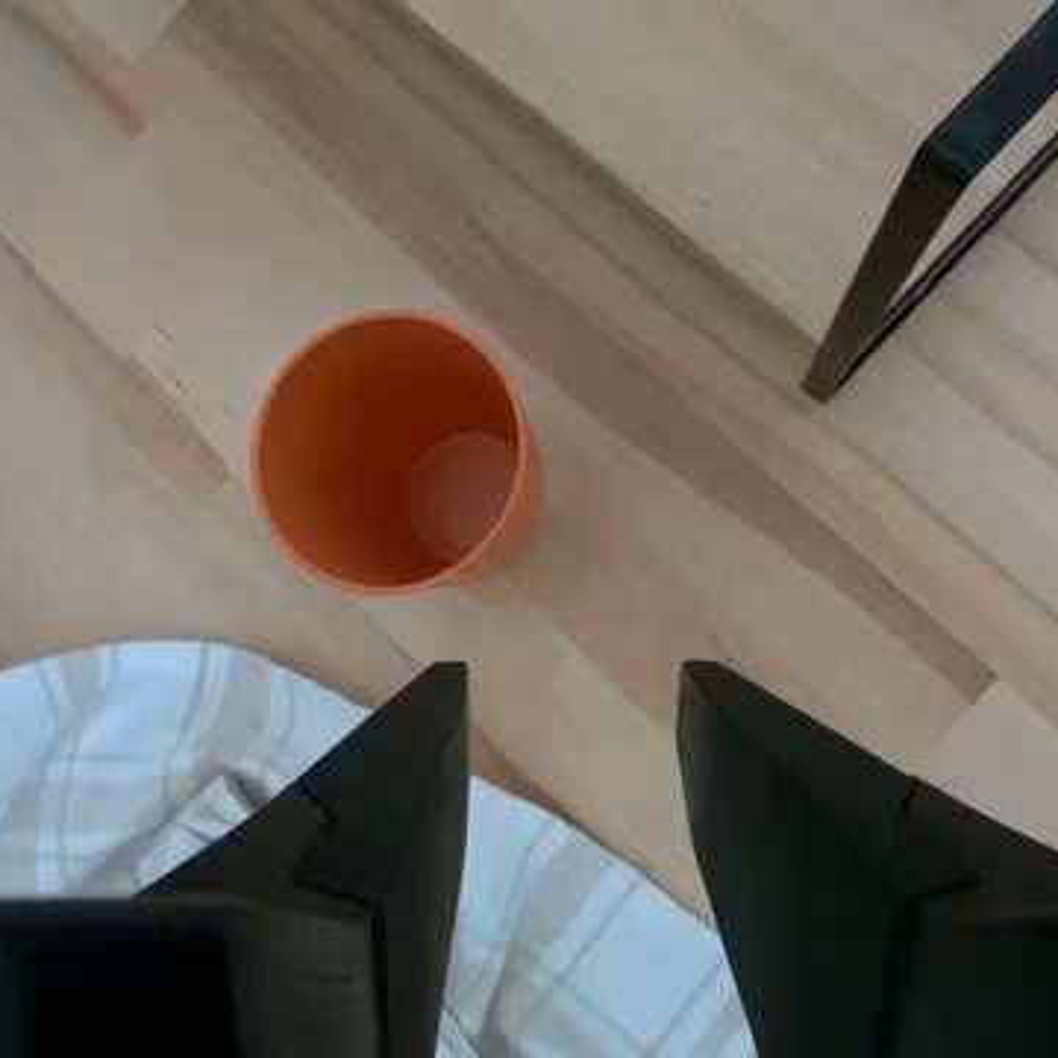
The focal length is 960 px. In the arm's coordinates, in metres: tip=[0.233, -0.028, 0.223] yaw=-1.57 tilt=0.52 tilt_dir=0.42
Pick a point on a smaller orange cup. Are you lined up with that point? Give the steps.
Smaller orange cup: at (398, 471)
Where the gripper would land: (680, 662)
Error right in the picture ≈ -0.099 m
Error up in the picture ≈ 0.068 m
Picture right, in the arm's axes = (cos(yaw), sin(yaw)) = (cos(-1.57), sin(-1.57)) = (0.001, -1.000)
Picture up, in the arm's axes = (-sin(yaw), cos(yaw)) = (1.000, 0.001)
Move = error right × picture right + error up × picture up = -0.099 × (0.001, -1.000) + 0.068 × (1.000, 0.001) = (0.068, 0.099) m
Target = tip + move = (0.233, -0.028) + (0.068, 0.099) = (0.301, 0.071) m
Distance to move = √(0.068² + 0.099²) = 0.120 m
Lined up (within 0.02 m)? 0.120 ≥ 0.02, so no
